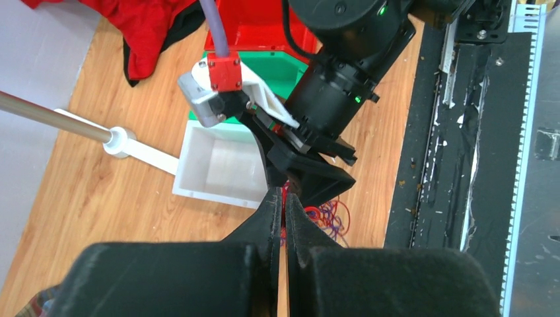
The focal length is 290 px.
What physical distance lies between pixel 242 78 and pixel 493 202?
0.406 meters

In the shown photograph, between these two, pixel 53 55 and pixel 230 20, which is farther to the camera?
pixel 53 55

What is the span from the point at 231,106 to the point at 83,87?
0.628 m

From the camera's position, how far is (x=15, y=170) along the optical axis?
563 mm

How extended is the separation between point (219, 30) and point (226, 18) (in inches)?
16.06

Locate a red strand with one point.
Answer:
(284,206)

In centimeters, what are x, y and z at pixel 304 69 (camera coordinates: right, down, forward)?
(3.1, -14.9, 46.3)

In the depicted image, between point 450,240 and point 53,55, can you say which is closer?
point 450,240

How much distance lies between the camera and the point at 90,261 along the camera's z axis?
0.033m

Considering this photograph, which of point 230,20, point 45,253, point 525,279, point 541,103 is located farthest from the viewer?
point 45,253

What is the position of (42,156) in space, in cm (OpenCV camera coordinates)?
(-52.1, -1.0, 60.5)

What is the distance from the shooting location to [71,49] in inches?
24.25

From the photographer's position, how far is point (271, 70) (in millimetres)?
484

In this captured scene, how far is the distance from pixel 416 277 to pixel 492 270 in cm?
46.1

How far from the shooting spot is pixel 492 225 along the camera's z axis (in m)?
0.393

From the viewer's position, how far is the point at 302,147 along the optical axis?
8.13 inches

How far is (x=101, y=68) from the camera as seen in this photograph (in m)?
0.630

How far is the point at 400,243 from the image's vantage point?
16.92 inches
